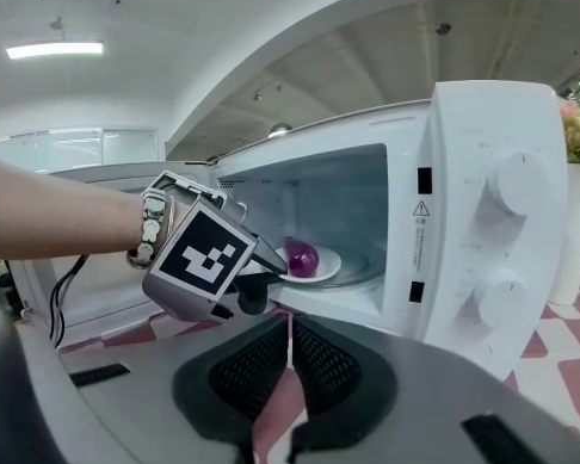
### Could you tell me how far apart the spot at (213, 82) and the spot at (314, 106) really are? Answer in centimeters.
Somewhere around 285.9 centimeters.

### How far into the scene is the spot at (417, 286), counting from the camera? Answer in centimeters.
14.4 centimeters or so.

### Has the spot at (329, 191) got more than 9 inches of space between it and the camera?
yes

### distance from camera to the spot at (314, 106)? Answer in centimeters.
Estimated at 361.4 centimeters.

